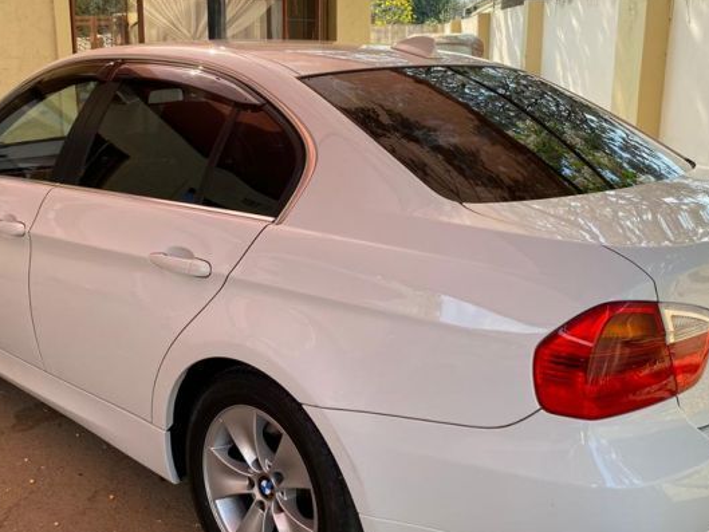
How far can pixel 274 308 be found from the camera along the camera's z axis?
90.5 inches

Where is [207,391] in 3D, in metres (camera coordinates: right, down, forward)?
(-0.45, 0.38, 2.56)

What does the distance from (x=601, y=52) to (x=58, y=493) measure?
11.0m

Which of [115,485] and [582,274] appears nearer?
[582,274]

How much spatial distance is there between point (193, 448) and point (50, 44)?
5.52m

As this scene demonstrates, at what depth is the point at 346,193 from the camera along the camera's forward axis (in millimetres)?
2287

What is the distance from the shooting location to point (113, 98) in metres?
3.13

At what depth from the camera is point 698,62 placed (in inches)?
374

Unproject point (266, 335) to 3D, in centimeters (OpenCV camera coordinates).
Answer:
(-24, 19, 230)

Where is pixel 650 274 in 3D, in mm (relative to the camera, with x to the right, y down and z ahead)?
(658, 18, 1881)

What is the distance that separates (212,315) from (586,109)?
1.61 m

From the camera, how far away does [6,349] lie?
11.4 ft

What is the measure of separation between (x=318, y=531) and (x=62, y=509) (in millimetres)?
1265

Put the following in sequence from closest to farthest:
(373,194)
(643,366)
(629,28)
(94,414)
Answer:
1. (643,366)
2. (373,194)
3. (94,414)
4. (629,28)

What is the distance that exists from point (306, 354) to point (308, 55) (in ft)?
3.95

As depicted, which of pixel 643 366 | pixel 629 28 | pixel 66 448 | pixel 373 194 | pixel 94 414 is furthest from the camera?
pixel 629 28

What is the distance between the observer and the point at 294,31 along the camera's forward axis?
9.32 metres

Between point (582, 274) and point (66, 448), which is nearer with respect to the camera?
point (582, 274)

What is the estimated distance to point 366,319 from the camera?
2.11 meters

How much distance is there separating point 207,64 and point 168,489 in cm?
160

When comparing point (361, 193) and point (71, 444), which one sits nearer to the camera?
point (361, 193)

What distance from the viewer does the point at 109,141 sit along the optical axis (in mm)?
3093

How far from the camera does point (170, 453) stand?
275 centimetres
